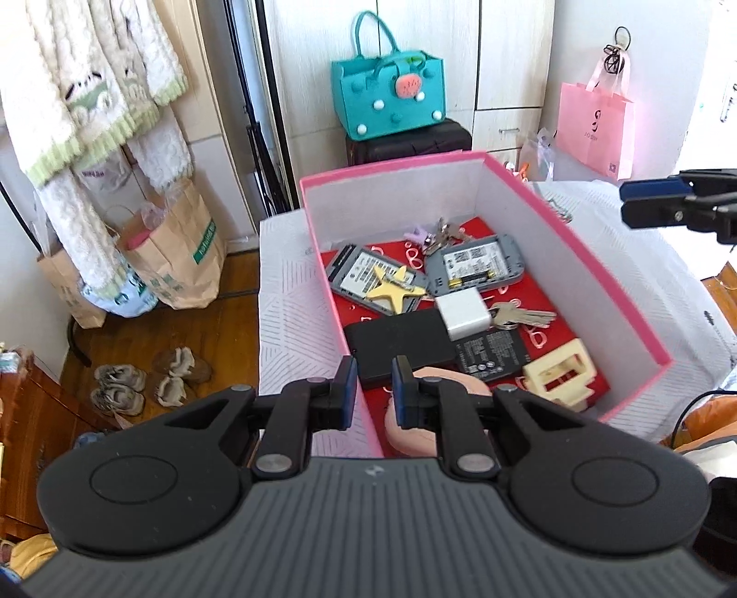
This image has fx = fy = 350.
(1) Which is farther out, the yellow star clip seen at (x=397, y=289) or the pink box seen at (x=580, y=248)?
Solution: The yellow star clip
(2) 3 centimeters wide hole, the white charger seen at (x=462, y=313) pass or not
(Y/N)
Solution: N
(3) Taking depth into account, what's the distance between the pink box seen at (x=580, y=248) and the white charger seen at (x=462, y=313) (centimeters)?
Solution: 12.1 centimeters
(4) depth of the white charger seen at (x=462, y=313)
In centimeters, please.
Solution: 30.3 centimeters
